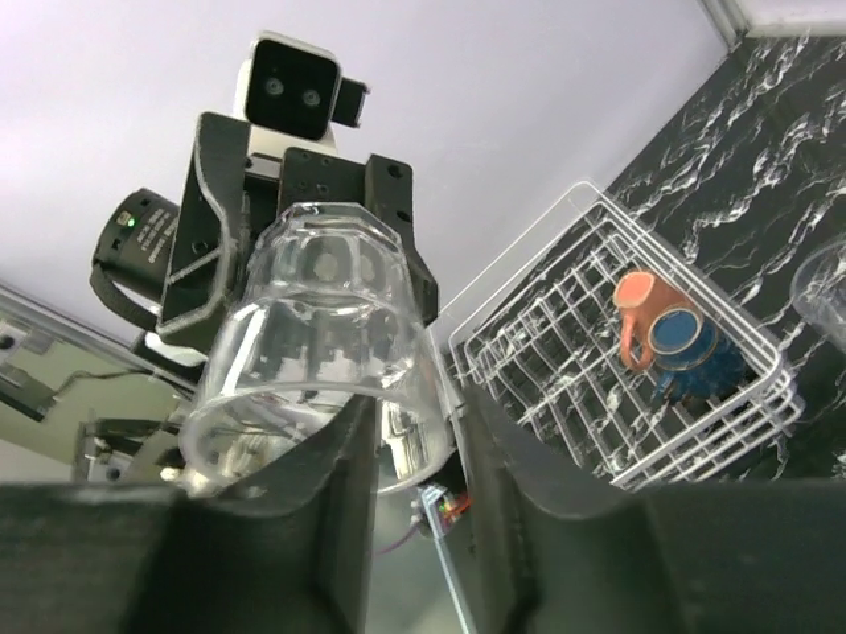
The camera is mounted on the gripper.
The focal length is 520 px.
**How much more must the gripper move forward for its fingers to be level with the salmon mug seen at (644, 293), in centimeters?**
27.0 cm

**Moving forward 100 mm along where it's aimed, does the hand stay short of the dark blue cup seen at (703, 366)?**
yes

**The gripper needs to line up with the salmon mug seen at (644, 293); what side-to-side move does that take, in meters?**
right: 0.217 m

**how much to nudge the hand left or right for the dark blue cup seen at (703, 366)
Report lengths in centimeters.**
right: 25.1 cm

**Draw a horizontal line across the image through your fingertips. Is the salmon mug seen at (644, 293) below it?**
no

